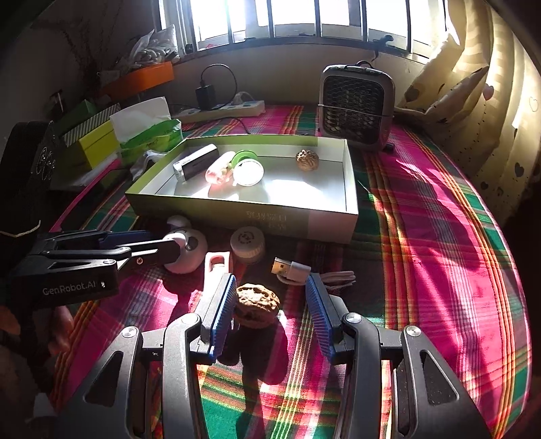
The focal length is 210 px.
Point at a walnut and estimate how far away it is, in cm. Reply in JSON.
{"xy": [307, 159], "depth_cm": 23.6}
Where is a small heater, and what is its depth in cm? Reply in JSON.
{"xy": [355, 105], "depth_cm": 24.5}
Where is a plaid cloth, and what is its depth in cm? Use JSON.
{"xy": [429, 256], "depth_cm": 15.0}
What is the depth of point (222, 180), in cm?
23.6
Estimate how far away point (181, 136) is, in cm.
35.2
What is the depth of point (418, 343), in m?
0.054
